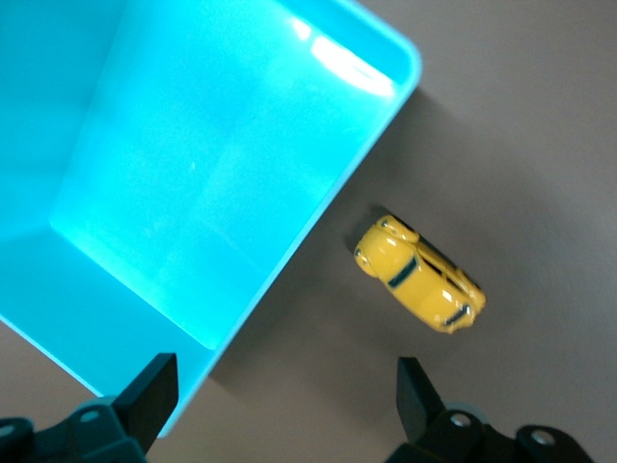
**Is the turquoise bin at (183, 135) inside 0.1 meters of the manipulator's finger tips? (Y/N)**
N

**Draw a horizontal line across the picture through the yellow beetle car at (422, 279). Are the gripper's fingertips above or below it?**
below

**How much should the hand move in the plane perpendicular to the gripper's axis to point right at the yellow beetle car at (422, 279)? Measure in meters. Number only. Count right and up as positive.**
0.091, 0.021

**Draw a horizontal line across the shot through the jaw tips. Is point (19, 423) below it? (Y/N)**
Y

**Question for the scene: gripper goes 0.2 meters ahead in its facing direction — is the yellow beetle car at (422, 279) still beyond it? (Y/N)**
N

